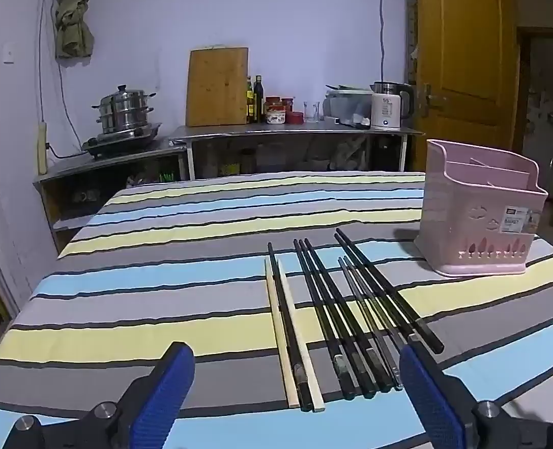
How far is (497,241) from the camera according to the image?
0.979 feet

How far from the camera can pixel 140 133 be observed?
1212 millimetres

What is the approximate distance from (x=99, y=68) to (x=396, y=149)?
1.702m

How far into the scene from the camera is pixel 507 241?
0.975 feet

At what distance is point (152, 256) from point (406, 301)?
30.1cm

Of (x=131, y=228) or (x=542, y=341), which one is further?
(x=131, y=228)

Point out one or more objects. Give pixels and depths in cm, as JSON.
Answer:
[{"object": "striped table", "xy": [149, 312], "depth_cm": 27.6}, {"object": "chopsticks", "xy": [337, 316], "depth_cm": 26.4}]

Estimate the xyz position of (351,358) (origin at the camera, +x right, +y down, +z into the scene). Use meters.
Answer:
(0.057, 0.101, 0.217)

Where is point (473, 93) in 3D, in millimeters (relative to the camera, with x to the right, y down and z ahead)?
(1130, -816, 1458)

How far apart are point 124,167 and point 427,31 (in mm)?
1658

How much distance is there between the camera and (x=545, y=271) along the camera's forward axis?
0.991ft

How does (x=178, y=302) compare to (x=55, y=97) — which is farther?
(x=55, y=97)

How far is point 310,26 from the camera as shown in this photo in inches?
60.14

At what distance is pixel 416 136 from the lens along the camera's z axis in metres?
1.510

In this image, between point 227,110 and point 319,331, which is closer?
point 319,331

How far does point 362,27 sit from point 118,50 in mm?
1396

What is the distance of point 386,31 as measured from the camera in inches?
62.36

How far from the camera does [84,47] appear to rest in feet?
4.176
